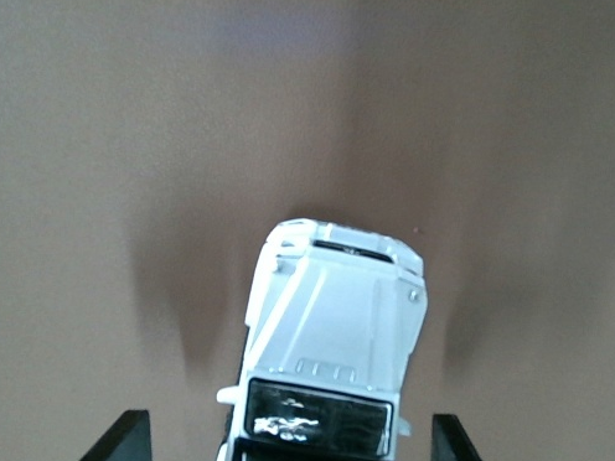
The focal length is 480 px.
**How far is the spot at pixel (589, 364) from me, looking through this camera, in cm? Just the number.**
16.9

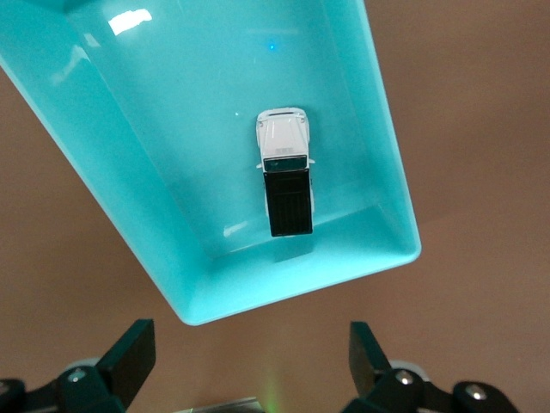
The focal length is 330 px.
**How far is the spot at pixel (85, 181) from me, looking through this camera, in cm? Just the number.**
26.2

